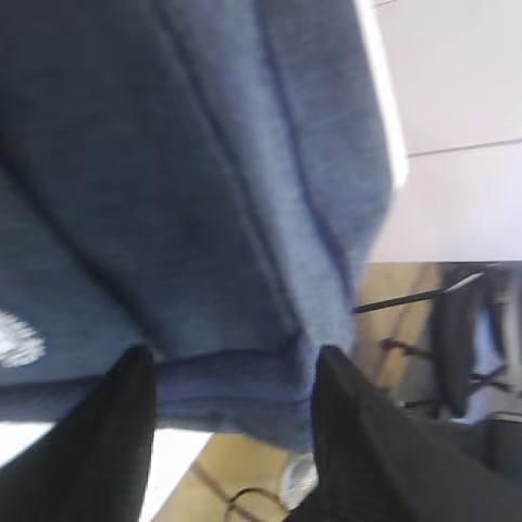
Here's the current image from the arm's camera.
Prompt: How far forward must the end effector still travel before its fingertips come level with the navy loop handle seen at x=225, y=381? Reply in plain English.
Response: The navy loop handle seen at x=225, y=381 lies ahead of the gripper tips, along the gripper axis, by 0.9 cm.

